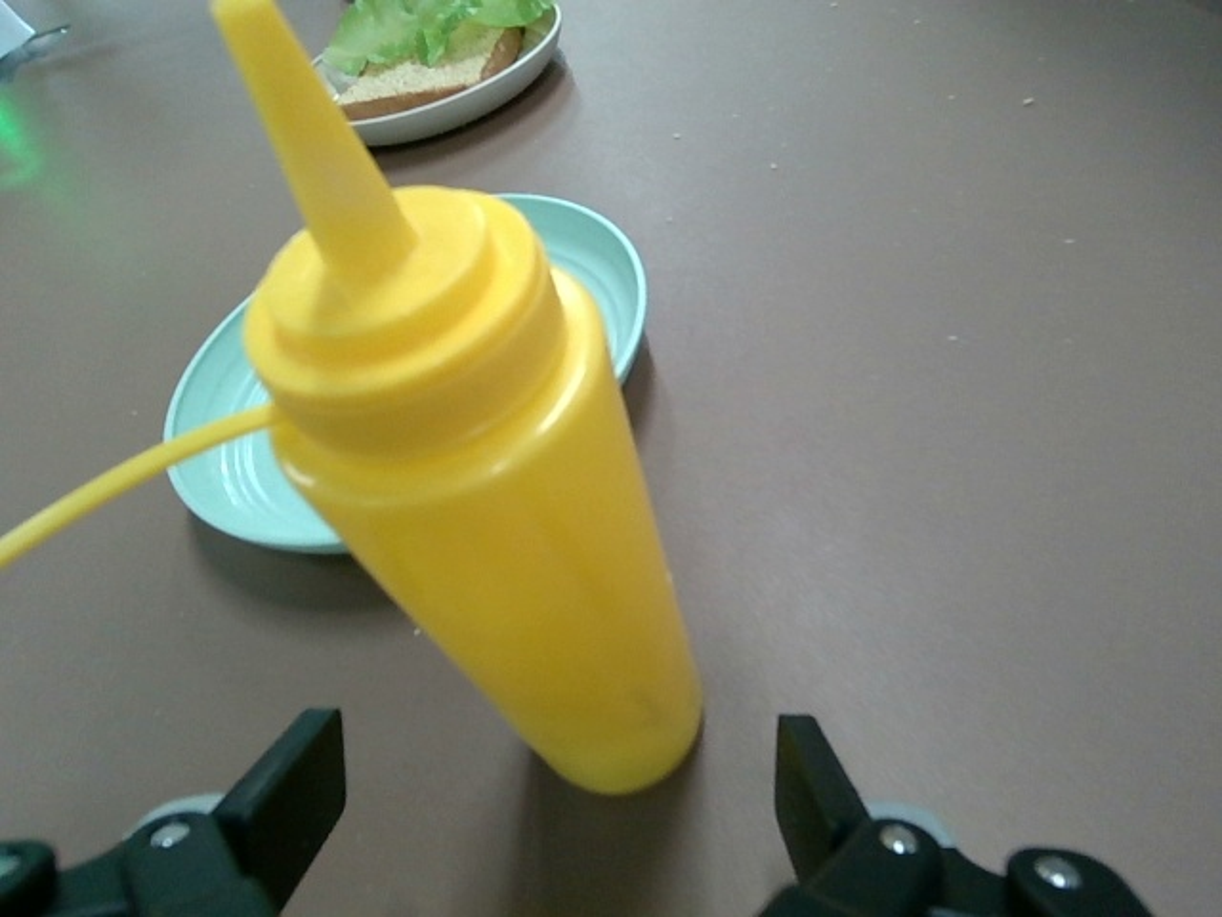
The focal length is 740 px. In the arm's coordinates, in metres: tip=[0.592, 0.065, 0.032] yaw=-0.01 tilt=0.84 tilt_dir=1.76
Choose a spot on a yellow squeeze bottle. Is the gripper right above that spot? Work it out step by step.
Yellow squeeze bottle: at (434, 363)
Spot straight below the gripper: (567, 730)
Gap right in the picture ≈ 0.016 m, after correcting for the viewing angle (in raw pixels, the point is left of the landing spot)
Gap up in the picture ≈ -0.002 m
Picture right, in the arm's axes = (cos(yaw), sin(yaw)) = (cos(-0.01), sin(-0.01)) = (1.000, -0.010)
Picture up, in the arm's axes = (-sin(yaw), cos(yaw)) = (0.010, 1.000)
Move = gap right × picture right + gap up × picture up = 0.016 × (1.000, -0.010) + (-0.002) × (0.010, 1.000) = (0.016, -0.002) m
Goal = tip + move = (0.592, 0.065) + (0.016, -0.002) = (0.608, 0.063) m
Distance to move = √(0.016² + (-0.002)²) = 0.016 m
Lined up (within 0.02 m)? 0.016 < 0.02, so yes
